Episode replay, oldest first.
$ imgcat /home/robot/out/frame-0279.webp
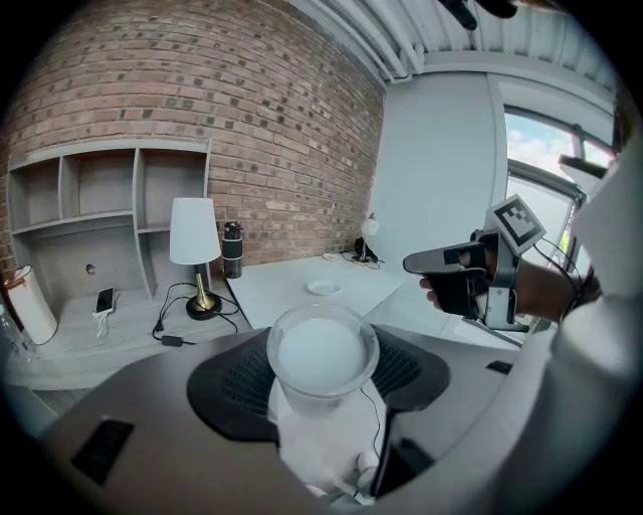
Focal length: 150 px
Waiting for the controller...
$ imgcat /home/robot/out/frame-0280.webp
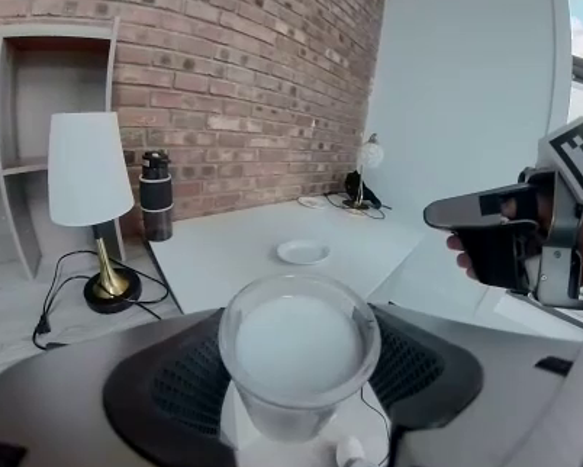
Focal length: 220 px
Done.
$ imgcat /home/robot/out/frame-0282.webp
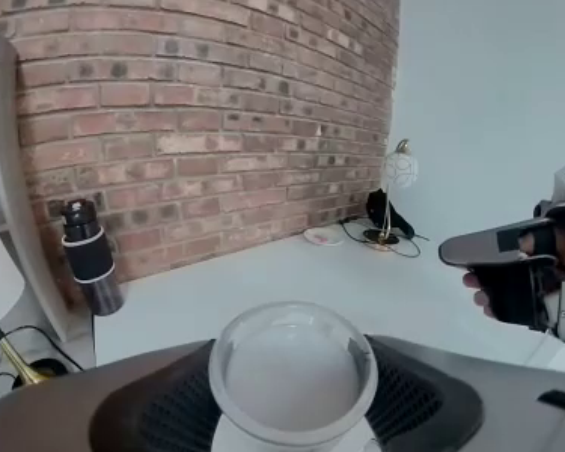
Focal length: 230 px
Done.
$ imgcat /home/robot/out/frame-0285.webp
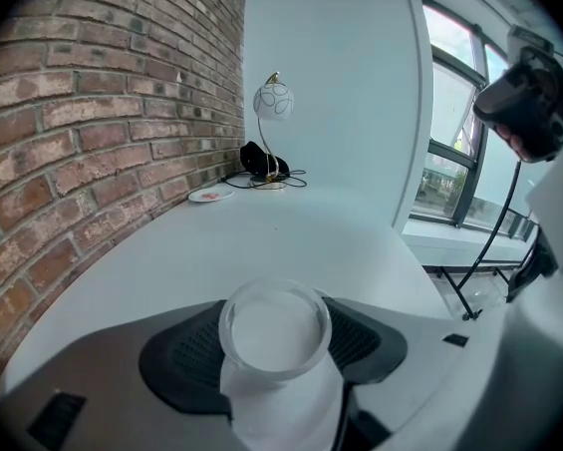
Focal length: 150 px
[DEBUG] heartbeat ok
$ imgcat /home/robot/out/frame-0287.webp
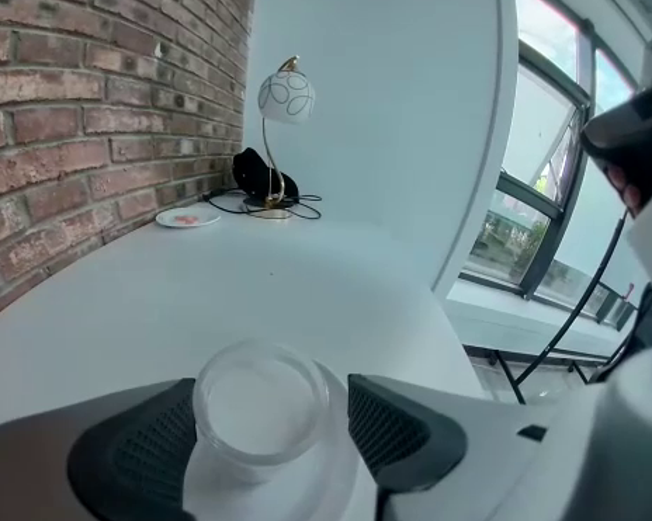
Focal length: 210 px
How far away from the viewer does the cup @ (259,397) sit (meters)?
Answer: Approx. 0.136 metres
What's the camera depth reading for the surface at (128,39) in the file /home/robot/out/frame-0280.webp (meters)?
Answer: Approx. 0.364 metres
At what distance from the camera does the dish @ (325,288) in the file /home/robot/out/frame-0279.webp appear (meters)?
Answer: Approx. 0.732 metres
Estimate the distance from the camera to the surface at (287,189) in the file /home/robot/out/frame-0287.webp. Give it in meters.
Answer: Approx. 0.710 metres
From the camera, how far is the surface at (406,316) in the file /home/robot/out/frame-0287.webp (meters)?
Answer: Approx. 0.291 metres
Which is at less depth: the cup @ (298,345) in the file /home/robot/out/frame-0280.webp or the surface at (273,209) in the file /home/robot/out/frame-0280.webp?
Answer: The cup @ (298,345) in the file /home/robot/out/frame-0280.webp
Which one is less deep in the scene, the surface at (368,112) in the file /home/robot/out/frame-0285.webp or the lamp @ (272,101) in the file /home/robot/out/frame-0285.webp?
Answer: The lamp @ (272,101) in the file /home/robot/out/frame-0285.webp
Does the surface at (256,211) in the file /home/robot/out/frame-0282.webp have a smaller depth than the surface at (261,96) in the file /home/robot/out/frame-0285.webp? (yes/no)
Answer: No
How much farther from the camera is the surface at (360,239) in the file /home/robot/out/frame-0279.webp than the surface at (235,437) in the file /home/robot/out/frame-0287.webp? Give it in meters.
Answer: 1.244 metres
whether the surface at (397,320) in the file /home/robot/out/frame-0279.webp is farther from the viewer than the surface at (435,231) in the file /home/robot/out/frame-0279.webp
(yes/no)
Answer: Yes
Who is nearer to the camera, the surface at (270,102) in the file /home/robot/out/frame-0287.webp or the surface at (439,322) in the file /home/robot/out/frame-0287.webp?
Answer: The surface at (439,322) in the file /home/robot/out/frame-0287.webp
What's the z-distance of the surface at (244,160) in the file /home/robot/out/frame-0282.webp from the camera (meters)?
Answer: Approx. 0.651 metres
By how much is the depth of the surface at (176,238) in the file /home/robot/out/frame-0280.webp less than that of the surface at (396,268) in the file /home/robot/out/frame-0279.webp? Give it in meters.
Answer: 0.699 metres
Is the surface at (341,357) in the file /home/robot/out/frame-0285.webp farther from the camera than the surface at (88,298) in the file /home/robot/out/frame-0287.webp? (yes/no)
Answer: No
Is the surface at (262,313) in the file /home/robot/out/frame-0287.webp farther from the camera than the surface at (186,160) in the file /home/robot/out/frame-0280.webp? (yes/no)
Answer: No
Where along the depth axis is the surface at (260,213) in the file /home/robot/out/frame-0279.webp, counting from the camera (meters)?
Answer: Approx. 0.754 metres
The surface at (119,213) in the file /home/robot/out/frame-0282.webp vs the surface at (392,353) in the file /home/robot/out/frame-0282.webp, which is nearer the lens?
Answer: The surface at (392,353) in the file /home/robot/out/frame-0282.webp
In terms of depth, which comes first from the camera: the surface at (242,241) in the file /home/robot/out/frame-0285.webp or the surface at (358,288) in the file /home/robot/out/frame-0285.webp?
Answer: The surface at (358,288) in the file /home/robot/out/frame-0285.webp
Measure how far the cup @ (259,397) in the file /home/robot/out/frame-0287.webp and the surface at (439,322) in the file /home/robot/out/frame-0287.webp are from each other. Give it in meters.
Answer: Approx. 0.269 metres
